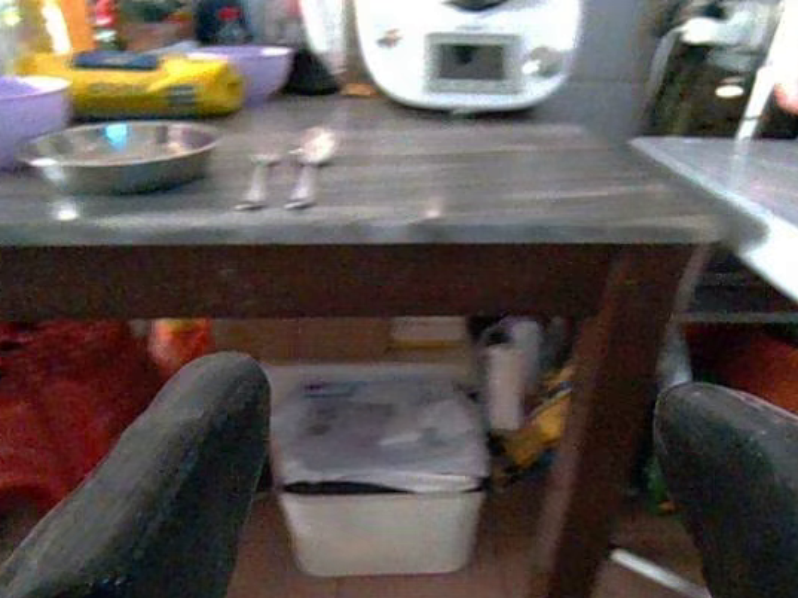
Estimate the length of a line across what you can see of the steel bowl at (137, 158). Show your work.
Real size: about 14.7 cm
Edges: (20, 158), (208, 158)
Size in the image = 208 - 20 = 188 px
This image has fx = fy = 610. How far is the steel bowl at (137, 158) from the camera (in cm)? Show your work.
Depth = focal length * real size / size in the image = 610 * 14.7 / 188 = 47.7 cm
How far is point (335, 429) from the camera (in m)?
0.94
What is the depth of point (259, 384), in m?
0.09
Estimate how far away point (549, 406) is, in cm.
94.0
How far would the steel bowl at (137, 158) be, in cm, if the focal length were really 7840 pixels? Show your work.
Depth = focal length * real size / size in the image = 7840 * 14.7 / 188 = 613.0 cm
